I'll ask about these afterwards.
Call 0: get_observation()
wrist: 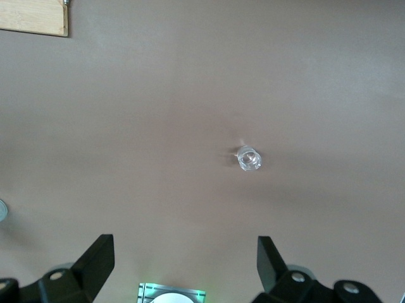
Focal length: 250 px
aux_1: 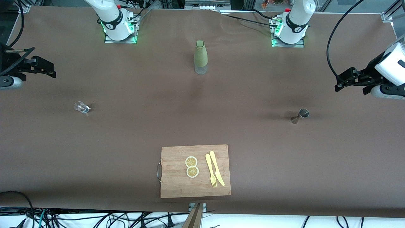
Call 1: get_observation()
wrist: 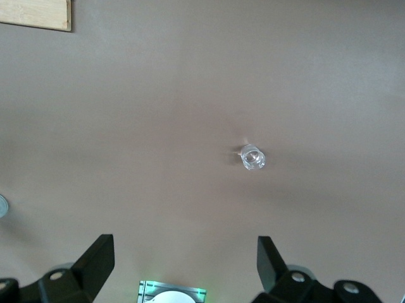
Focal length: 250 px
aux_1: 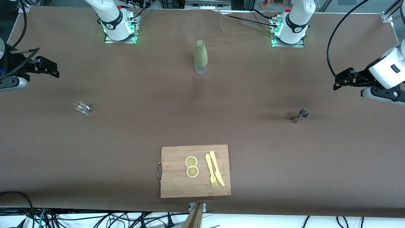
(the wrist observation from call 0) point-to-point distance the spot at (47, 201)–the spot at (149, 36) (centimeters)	49.1
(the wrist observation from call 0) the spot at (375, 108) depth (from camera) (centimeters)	57.3
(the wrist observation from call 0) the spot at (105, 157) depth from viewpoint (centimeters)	60.6
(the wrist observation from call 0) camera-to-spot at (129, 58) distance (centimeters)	54.6
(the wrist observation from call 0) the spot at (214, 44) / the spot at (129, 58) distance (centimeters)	19.3
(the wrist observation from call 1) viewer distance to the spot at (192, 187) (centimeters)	62.3
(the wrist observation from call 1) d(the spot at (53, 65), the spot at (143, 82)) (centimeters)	20.5
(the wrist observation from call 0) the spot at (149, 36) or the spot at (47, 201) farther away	spot at (47, 201)
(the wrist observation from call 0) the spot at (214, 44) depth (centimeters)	53.8
